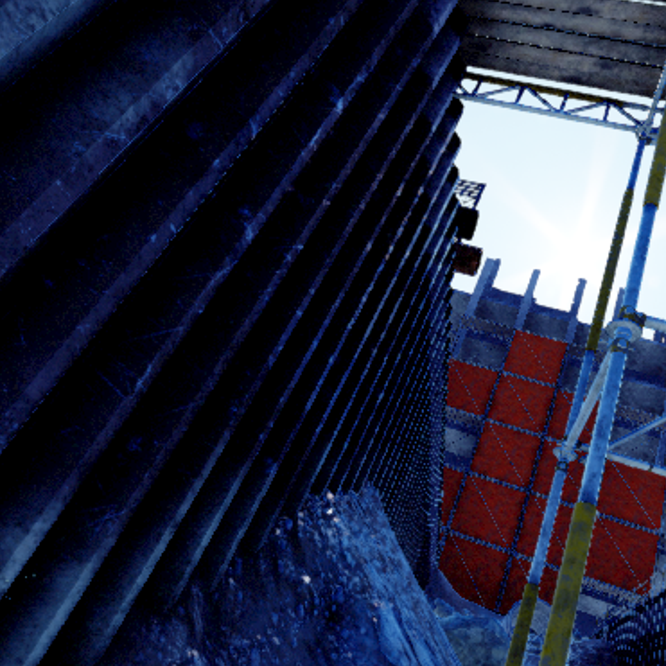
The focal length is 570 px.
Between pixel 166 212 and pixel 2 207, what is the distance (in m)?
0.80

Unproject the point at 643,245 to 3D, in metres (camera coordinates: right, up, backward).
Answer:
(1.75, 0.49, -3.06)

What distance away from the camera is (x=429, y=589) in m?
22.0

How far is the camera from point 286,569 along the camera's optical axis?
498 cm

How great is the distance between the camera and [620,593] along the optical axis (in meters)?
29.6

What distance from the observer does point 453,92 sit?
6.78 meters

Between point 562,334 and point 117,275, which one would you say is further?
point 562,334

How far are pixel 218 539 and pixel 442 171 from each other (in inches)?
206

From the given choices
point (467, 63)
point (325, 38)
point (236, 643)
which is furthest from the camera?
point (467, 63)

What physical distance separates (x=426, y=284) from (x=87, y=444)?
20.2 ft

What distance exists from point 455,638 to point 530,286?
132 ft

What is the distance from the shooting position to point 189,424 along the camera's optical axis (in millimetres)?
3468

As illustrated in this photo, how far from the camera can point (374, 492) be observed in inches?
331

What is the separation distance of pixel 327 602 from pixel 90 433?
3.20m

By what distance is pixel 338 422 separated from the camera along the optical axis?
6042 millimetres

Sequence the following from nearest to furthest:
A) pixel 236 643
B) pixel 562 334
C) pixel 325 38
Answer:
pixel 325 38
pixel 236 643
pixel 562 334

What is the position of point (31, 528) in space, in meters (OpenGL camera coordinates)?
(-1.25, -0.84, -2.57)

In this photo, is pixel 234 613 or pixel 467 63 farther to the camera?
pixel 467 63

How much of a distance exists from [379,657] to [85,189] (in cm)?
434

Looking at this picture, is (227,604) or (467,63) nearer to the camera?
(227,604)

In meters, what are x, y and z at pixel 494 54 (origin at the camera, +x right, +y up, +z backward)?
(1.90, 3.17, -6.73)

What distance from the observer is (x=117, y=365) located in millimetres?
2929

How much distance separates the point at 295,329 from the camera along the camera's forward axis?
478cm
